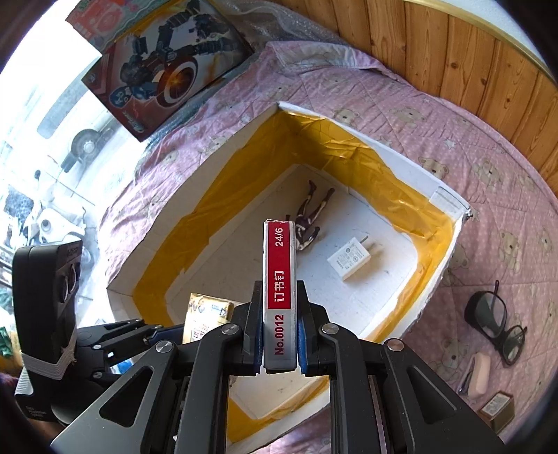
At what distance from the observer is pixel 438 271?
0.118 metres

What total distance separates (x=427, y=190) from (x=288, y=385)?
0.256 metres

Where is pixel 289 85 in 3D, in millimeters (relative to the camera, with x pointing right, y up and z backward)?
(30, 325, -400)

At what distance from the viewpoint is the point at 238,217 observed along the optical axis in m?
0.302

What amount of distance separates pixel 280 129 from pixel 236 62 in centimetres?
47.1

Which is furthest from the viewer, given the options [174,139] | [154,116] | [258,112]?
[154,116]

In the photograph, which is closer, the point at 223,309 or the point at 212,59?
the point at 223,309

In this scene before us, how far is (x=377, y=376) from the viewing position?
0.200 ft

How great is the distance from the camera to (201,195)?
9.24 inches

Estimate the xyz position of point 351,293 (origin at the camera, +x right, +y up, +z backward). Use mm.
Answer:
(88, -73, -234)

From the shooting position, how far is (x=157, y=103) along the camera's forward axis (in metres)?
0.477

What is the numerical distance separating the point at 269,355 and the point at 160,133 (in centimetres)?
57.6

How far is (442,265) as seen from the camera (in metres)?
0.115

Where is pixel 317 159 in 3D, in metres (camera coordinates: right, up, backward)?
(0.054, 0.094, -0.266)

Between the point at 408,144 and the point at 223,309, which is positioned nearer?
the point at 223,309

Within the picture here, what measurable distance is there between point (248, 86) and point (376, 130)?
34.3cm

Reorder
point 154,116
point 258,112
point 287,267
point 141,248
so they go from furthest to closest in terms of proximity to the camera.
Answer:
point 154,116 → point 258,112 → point 141,248 → point 287,267

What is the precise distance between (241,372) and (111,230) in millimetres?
542

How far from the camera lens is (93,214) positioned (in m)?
2.205

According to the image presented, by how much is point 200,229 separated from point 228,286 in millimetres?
85

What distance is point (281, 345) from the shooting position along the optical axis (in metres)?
0.084

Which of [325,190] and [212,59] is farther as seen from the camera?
[212,59]

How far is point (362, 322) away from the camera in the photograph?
0.714 ft
